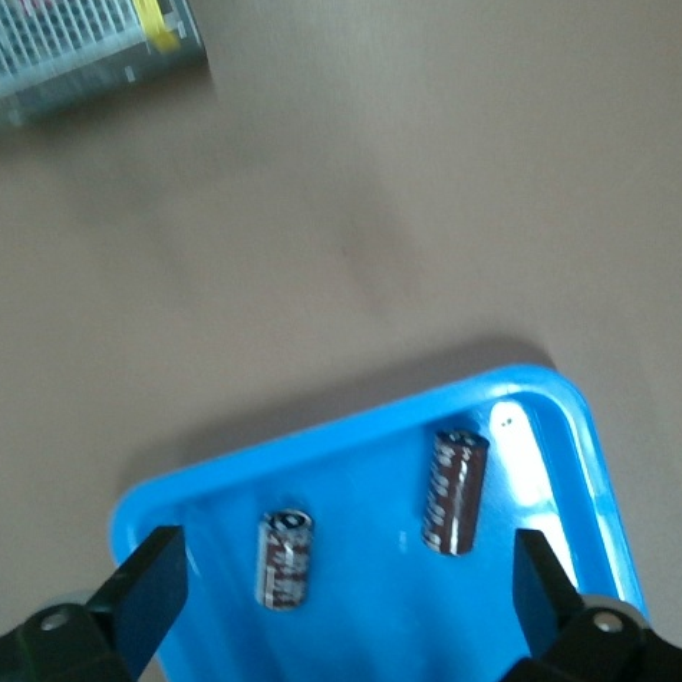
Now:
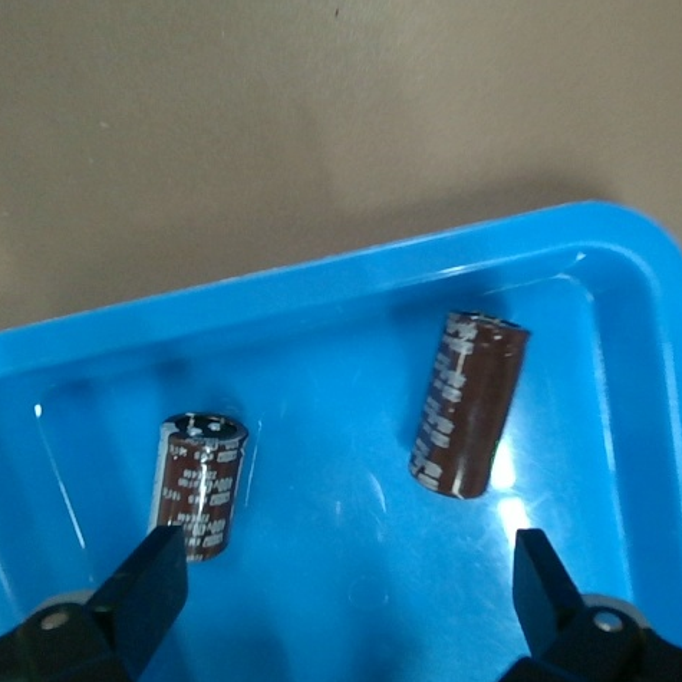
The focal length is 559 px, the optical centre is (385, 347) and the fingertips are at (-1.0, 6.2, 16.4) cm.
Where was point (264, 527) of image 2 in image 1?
[331, 583]
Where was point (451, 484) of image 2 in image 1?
[448, 547]
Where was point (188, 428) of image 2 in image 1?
[276, 524]
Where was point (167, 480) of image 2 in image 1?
[267, 560]
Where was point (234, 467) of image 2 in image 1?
[308, 548]
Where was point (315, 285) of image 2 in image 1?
[349, 433]
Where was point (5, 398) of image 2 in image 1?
[159, 517]
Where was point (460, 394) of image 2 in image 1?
[446, 491]
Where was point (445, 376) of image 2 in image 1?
[437, 478]
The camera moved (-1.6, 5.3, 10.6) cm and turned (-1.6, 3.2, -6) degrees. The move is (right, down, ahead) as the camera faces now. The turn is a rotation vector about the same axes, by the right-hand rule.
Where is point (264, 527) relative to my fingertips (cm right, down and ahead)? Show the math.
In image 1: (331, 583)
Lens distortion: small, but the shift is too small to rely on once the turn is undone
Estimated depth ≈ 22.1 cm
Right of the camera = (x - centre x) * depth / focal length = (264 - 385) * 22.1 / 559 = -4.8 cm
Down from the camera = (y - centre y) * depth / focal length = (527 - 347) * 22.1 / 559 = 7.1 cm
From the fingertips = (right, down, depth) - fingertips = (-4.8, 7.1, 22.1) - (-1.0, 6.2, 16.4) = (-3.8, 0.9, 5.7) cm
Between the fingers? no
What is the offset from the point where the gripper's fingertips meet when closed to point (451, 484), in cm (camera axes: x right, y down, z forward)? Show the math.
In image 1: (448, 547)
Lens distortion: small
Corrected for the turn = (448, 547) rotated by (1.6, -3.2, 6) degrees = (396, 533)
Shift in x = 396 - 451 = -55 px
Pixels from centre = 396 - 385 = 11 px
Depth = (focal length * move right - pixels from centre * move ahead) / shift = (559 * (-1.6) - 11 * 10.6) / (-55) = (-894.4 - 116.6) / (-55) = -1011 / (-55) = 18.4 cm
Right of the camera = (x - centre x) * depth / focal length = (451 - 385) * 18.4 / 559 = 2.2 cm
Down from the camera = (y - centre y) * depth / focal length = (484 - 347) * 18.4 / 559 = 4.5 cm
From the fingertips = (right, down, depth) - fingertips = (2.2, 4.5, 18.4) - (-1.0, 6.2, 16.4) = (3.2, -1.7, 2.0) cm
Between the fingers? no
